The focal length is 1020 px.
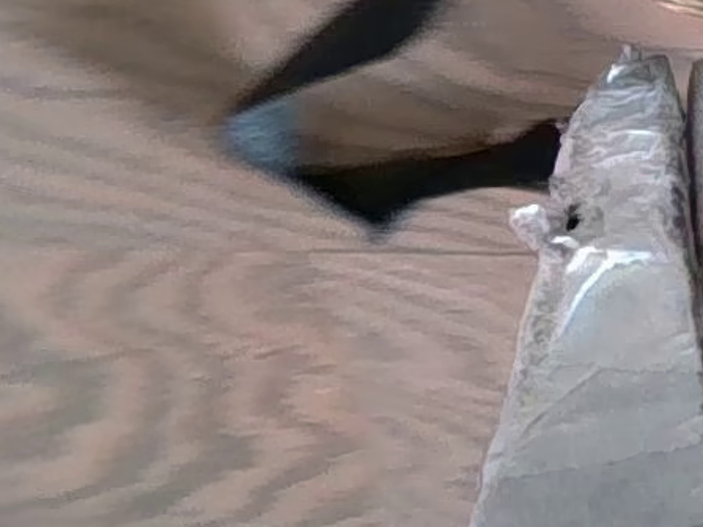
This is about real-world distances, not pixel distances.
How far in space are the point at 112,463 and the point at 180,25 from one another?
7.61 inches

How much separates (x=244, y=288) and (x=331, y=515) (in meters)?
0.099

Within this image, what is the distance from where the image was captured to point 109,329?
399 millimetres

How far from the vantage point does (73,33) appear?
0.337 m

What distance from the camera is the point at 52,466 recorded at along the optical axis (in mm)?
452

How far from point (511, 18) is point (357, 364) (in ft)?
0.458

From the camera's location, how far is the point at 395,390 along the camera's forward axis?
36.0cm

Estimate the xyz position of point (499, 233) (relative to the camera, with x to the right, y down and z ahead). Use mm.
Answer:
(45, -9, 310)

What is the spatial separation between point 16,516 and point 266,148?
0.766 feet

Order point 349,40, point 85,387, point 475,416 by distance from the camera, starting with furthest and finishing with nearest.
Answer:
point 85,387, point 475,416, point 349,40

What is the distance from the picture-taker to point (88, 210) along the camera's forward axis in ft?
1.224

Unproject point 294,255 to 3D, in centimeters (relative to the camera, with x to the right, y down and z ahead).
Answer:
(-1.7, -0.3, 34.7)

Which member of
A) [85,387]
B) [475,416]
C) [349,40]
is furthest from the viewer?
[85,387]

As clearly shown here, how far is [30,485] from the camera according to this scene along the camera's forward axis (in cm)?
46.4

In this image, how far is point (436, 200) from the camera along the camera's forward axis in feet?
1.029

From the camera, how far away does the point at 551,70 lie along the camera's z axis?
27.6 cm

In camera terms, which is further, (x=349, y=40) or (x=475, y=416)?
(x=475, y=416)

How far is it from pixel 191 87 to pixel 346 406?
12.3cm

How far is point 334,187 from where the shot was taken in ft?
1.065

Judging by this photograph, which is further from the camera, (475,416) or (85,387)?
(85,387)

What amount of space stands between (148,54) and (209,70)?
21mm

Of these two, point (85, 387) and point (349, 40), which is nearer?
point (349, 40)

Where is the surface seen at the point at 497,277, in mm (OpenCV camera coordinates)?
(46, 4, 320)
